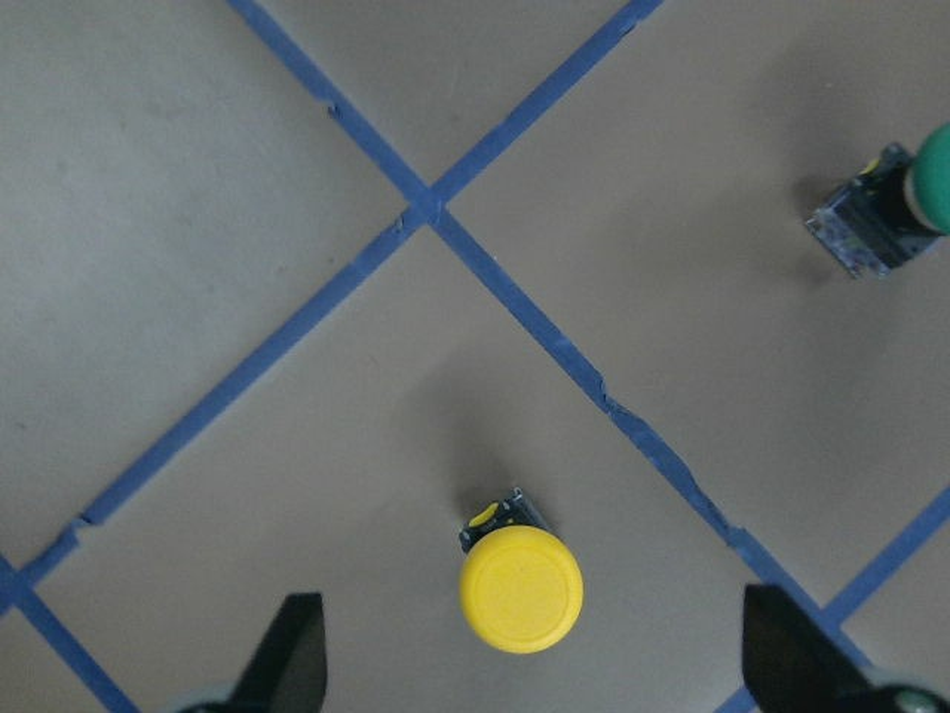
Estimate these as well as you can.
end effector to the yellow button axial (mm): 74
